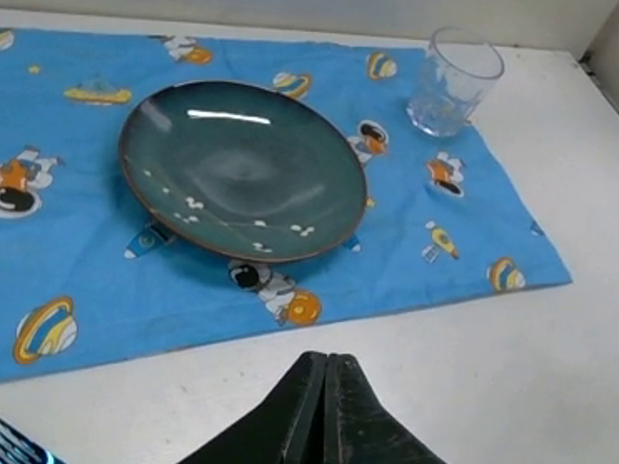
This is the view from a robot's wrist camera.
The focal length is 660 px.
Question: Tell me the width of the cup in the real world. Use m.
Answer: 0.071 meters

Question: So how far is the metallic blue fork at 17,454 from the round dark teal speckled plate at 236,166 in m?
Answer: 0.302 meters

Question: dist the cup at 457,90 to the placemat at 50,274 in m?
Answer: 0.440 meters

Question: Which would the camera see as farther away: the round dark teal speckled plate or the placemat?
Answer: the round dark teal speckled plate

